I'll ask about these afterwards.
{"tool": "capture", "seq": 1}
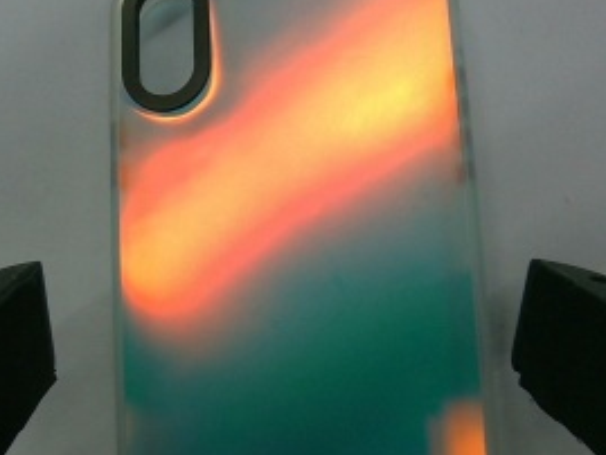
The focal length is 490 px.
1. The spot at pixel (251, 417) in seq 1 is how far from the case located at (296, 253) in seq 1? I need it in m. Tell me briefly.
approx 0.037 meters
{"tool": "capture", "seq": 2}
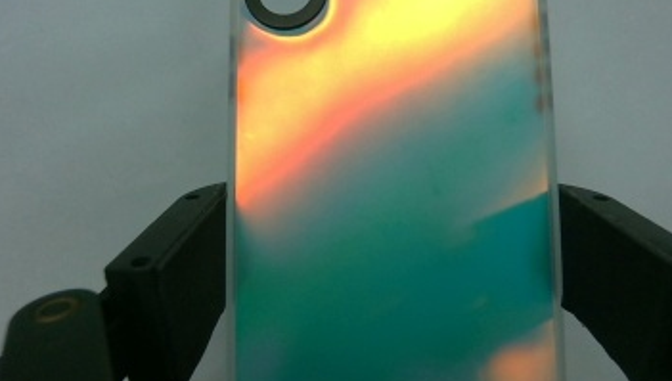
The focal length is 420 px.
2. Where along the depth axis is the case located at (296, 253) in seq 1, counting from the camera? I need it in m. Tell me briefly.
Its depth is about 0.108 meters.
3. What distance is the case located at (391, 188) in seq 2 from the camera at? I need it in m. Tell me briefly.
I'd say 0.079 meters.
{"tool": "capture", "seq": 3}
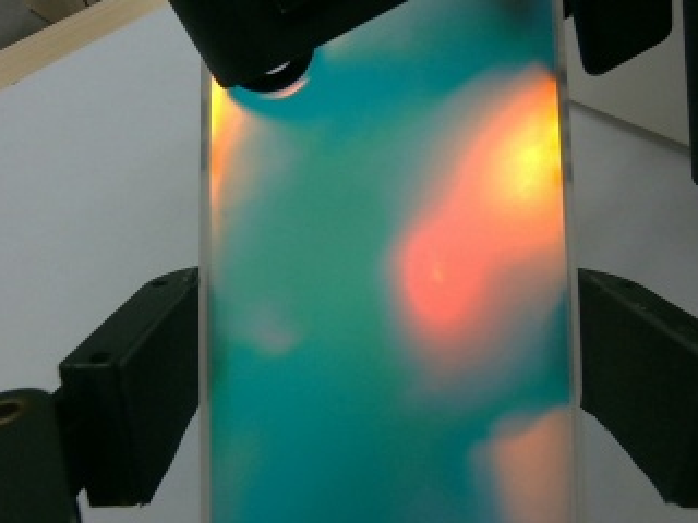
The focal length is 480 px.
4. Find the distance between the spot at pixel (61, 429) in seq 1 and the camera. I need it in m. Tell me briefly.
About 0.103 meters from the camera.
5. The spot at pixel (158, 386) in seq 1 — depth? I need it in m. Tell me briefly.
Somewhere near 0.104 meters.
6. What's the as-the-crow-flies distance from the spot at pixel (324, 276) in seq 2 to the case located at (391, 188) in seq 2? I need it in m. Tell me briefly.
The distance is about 0.021 meters.
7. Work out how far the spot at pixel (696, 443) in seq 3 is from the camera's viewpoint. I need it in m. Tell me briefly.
Around 0.065 meters.
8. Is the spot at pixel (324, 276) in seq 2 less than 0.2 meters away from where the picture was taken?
Yes.
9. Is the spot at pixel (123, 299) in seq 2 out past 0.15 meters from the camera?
No.
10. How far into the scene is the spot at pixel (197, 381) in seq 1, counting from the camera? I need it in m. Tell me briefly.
Approximately 0.104 meters.
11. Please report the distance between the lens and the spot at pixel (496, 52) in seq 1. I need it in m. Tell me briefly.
Close to 0.116 meters.
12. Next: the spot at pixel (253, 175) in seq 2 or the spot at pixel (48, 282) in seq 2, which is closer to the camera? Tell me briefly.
The spot at pixel (253, 175) in seq 2 is closest.
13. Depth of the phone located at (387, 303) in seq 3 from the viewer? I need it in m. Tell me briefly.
0.079 meters.
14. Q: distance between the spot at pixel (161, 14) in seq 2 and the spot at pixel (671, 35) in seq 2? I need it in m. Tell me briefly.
I get 0.174 meters.
